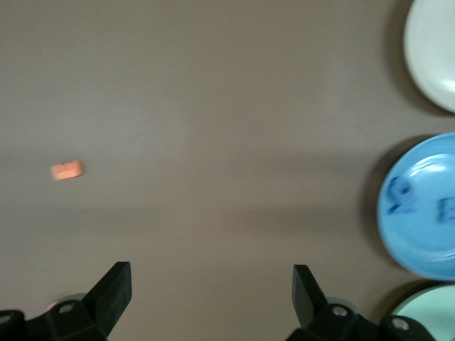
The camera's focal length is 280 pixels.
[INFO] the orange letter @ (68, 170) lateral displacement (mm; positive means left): 207
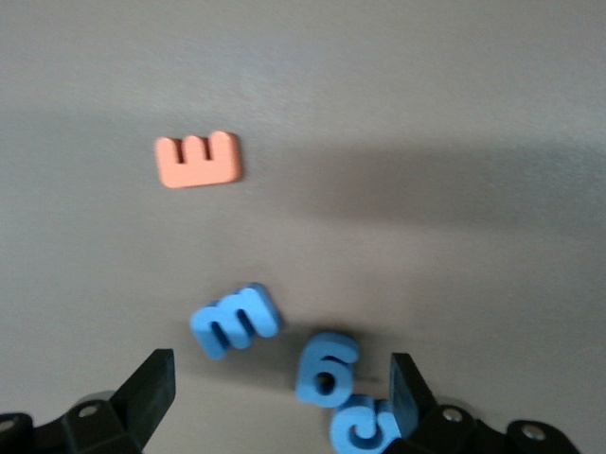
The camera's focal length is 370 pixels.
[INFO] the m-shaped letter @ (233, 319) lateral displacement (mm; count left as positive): 21
